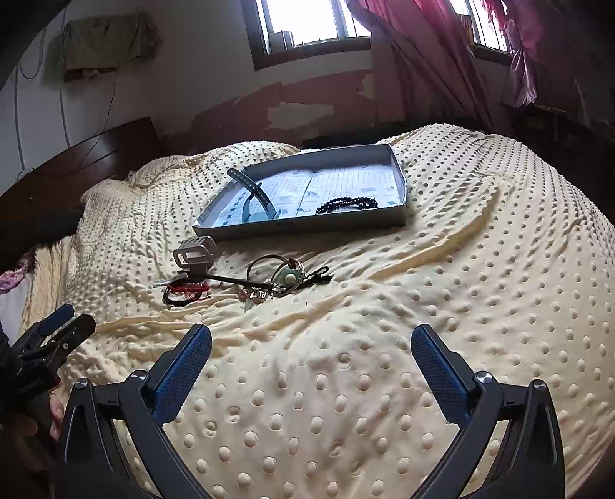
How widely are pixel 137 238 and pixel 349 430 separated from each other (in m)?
0.48

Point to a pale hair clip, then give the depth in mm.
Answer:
(194, 251), 299 mm

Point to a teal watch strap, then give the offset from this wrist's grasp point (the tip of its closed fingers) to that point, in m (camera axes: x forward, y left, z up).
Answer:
(263, 197), offset (0.202, 0.067, 0.126)

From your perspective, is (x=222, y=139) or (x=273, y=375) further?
(x=222, y=139)

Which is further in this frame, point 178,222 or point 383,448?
point 178,222

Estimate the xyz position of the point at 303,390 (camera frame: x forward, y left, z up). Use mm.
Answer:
(145, 4, -90)

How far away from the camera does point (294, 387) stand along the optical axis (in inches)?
5.78

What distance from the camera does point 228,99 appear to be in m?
1.11

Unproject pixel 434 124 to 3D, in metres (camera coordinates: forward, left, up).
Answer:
(0.517, -0.355, 0.378)

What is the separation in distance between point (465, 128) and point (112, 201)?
1554 millimetres

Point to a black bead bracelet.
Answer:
(348,204)

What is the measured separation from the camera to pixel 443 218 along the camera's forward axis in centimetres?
26.4

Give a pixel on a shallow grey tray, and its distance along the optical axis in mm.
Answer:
(308, 227), 317 mm

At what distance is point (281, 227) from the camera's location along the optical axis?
32.5cm

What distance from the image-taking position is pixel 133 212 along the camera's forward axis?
1.585 ft

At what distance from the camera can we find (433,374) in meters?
0.08

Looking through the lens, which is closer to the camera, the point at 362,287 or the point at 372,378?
the point at 372,378

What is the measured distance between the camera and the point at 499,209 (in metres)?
0.24

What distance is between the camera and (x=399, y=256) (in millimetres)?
237

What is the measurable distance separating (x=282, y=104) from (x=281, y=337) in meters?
1.30

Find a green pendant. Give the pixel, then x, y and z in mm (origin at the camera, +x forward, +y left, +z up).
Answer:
(286, 278), at (250, 23, -21)

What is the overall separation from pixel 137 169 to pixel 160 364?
1635 mm
